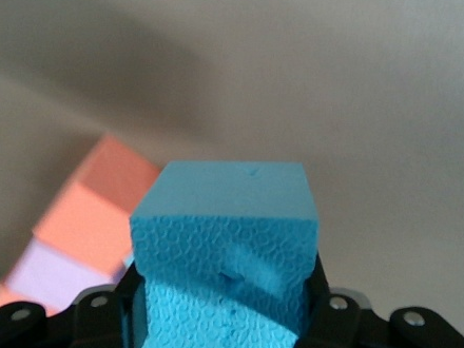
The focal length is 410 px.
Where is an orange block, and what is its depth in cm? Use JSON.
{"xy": [87, 221], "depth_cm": 27.1}
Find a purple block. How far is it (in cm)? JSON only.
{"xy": [46, 276], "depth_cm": 29.7}
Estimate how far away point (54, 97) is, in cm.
29.5
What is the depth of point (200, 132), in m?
0.308
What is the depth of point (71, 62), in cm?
28.3
